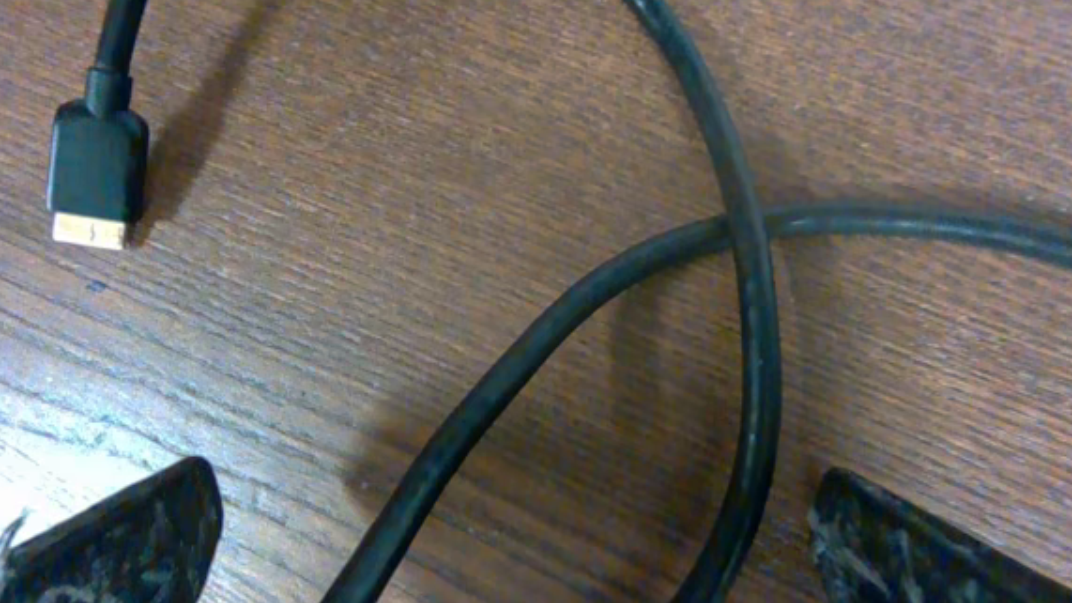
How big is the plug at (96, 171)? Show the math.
True span ~ 3.5 cm
Edges: (90, 245), (106, 71)
Span in pixels = sqrt((106 - 90)**2 + (245 - 71)**2) = 175 px
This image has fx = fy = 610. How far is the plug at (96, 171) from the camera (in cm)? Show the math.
Distance = focal length * true span / span in pixels = 610 * 3.5 / 175 = 12.2 cm
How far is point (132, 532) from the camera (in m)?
0.075
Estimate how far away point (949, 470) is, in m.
0.098
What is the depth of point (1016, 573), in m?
0.062
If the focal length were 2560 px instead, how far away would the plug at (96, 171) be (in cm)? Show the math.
Distance = focal length * true span / span in pixels = 2560 * 3.5 / 175 = 51.2 cm
